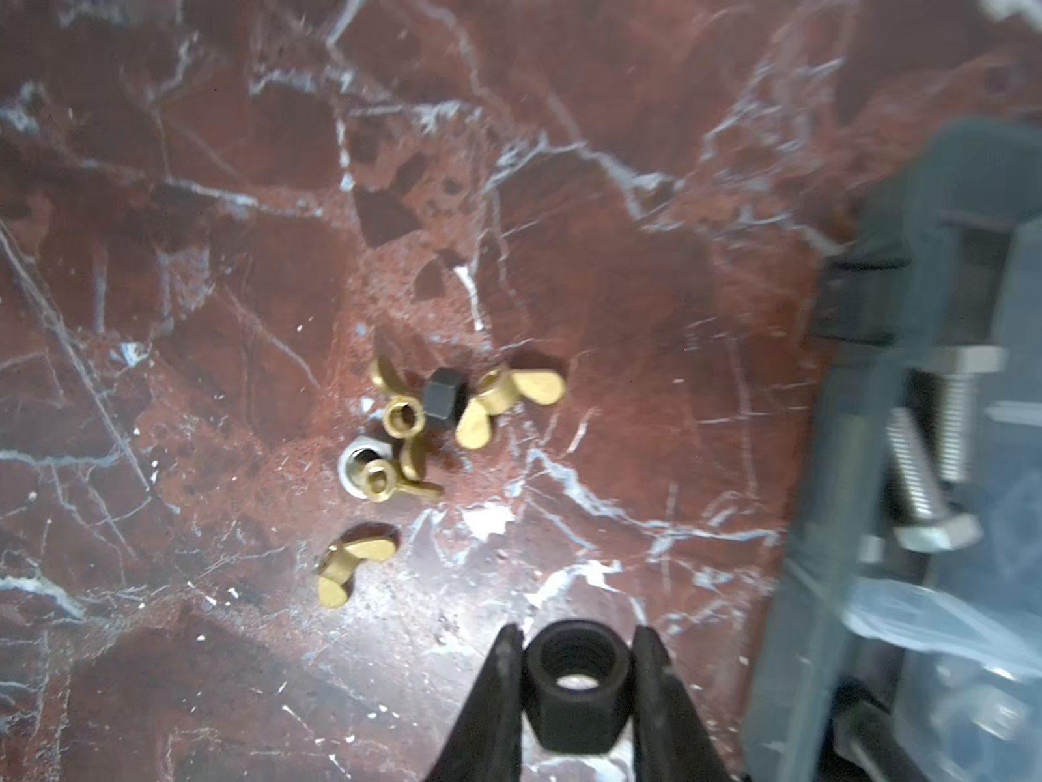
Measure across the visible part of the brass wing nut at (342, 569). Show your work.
True size ≈ 3.5 cm
Opposite edges: (318, 594), (374, 537)
Apparent size = sqrt((374 - 318)^2 + (594 - 537)^2) = 80 px
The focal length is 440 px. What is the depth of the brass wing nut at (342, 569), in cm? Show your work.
Depth = focal length * true size / apparent size = 440 * 3.5 / 80 = 19.2 cm
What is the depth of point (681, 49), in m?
0.181
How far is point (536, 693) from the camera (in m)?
0.082
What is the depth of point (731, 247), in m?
0.184
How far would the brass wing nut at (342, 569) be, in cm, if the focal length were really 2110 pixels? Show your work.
Depth = focal length * true size / apparent size = 2110 * 3.5 / 80 = 92.3 cm
